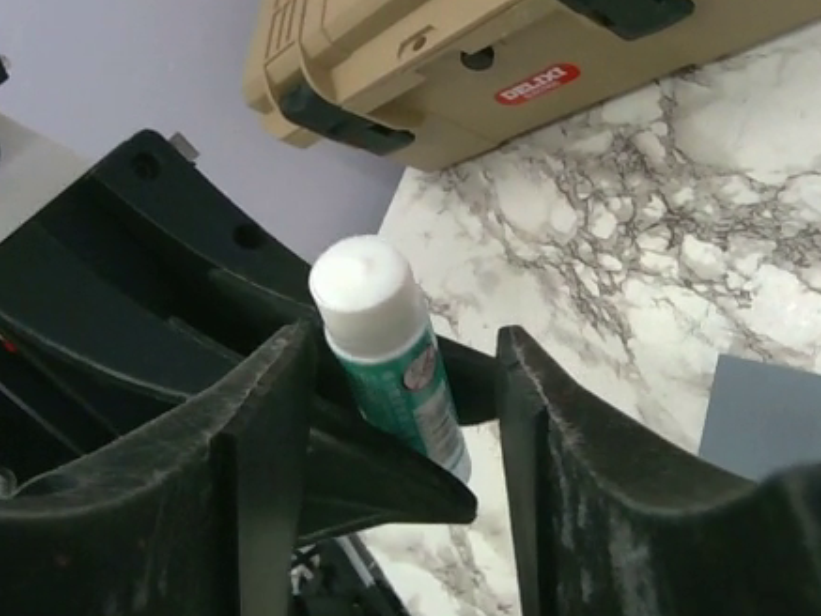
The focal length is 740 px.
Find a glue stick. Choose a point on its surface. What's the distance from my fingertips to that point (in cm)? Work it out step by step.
Where the fingertips would meet: pixel (403, 340), depth ≈ 14.9 cm
Glue stick: pixel (365, 293), depth ≈ 12.6 cm
Forward = object depth - fingertip depth = 12.6 - 14.9 = -2.3 cm
Right of the fingertips ≈ -0.6 cm
Down from the fingertips ≈ -1.1 cm
Total distance = sqrt(forward^2 + right^2 + down^2) = sqrt((-2.3)^2 + (-0.6)^2 + (-1.1)^2) = 2.6 cm
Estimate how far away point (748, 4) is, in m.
0.445
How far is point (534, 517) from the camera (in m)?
0.080
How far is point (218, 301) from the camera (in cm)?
18.7
